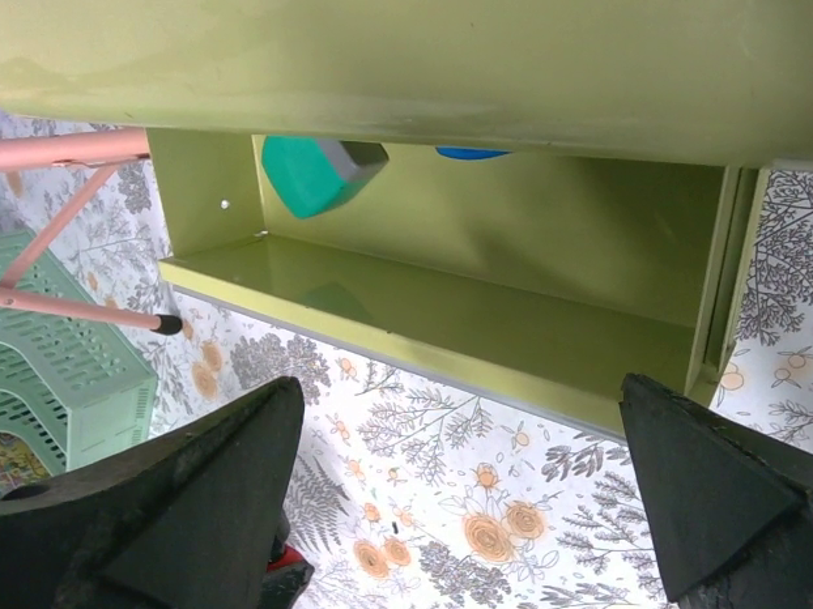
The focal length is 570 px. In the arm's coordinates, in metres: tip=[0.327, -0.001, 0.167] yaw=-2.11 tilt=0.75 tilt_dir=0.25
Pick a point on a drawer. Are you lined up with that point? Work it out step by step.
Drawer: pixel (526, 272)
Going straight down, the gripper lands at: (548, 323)
Offset right in the image: about -0.025 m
Offset up in the image: about 0.006 m
Image right, in the arm's axes = (cos(yaw), sin(yaw)) = (cos(-2.11), sin(-2.11)) = (-0.513, -0.858)
Image up, in the arm's axes = (-sin(yaw), cos(yaw)) = (0.858, -0.513)
Move = offset right * image right + offset up * image up = -0.025 * (-0.513, -0.858) + 0.006 * (0.858, -0.513) = (0.018, 0.018) m
Target = tip + move = (0.327, -0.001) + (0.018, 0.018) = (0.345, 0.017) m
Length of the move = sqrt(0.018^2 + 0.018^2) = 0.025 m
Lined up (within 0.02 m)? 0.025 >= 0.02, so no
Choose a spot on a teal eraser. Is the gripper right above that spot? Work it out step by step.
Teal eraser: pixel (318, 170)
Going straight down, the gripper lands at: (548, 323)
Offset right in the image: about -0.110 m
Offset up in the image: about 0.042 m
Image right, in the arm's axes = (cos(yaw), sin(yaw)) = (cos(-2.11), sin(-2.11)) = (-0.513, -0.858)
Image up, in the arm's axes = (-sin(yaw), cos(yaw)) = (0.858, -0.513)
Move = offset right * image right + offset up * image up = -0.110 * (-0.513, -0.858) + 0.042 * (0.858, -0.513) = (0.092, 0.073) m
Target = tip + move = (0.327, -0.001) + (0.092, 0.073) = (0.419, 0.072) m
Length of the move = sqrt(0.092^2 + 0.073^2) = 0.117 m
Lined up (within 0.02 m)? 0.117 >= 0.02, so no
